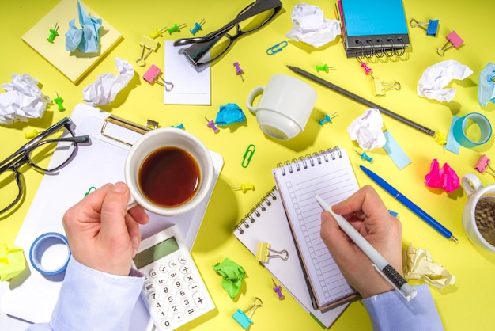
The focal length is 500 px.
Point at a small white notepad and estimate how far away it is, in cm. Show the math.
Position in the image: (307, 217)
Edge pixels: (311, 155), (325, 309)
Size in the image = √((325 - 311)² + (309 - 155)²) = 155 px
True size ≈ 17.2 cm
Distance from the camera = focal length × true size / size in the image = 500 × 17.2 / 155 = 55.5 cm
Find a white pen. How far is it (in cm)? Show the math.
Position in the image: (372, 255)
Edge pixels: (315, 194), (413, 298)
Size in the image = √((413 - 315)² + (298 - 194)²) = 143 px
True size ≈ 13.9 cm
Distance from the camera = focal length × true size / size in the image = 500 × 13.9 / 143 = 48.6 cm
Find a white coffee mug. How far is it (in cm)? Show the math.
Position in the image: (160, 143)
Edge pixels: (125, 180), (210, 157)
Size in the image = √((210 - 125)² + (180 - 157)²) = 88 px
True size ≈ 8.4 cm
Distance from the camera = focal length × true size / size in the image = 500 × 8.4 / 88 = 47.7 cm
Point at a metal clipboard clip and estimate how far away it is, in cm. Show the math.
Position in the image: (124, 126)
Edge pixels: (101, 127), (156, 127)
Size in the image = 156 - 101 = 55 px
True size ≈ 6.1 cm
Distance from the camera = focal length × true size / size in the image = 500 × 6.1 / 55 = 55.5 cm
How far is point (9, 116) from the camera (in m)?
0.54
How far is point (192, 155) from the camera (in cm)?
49.5
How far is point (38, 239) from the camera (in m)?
0.51
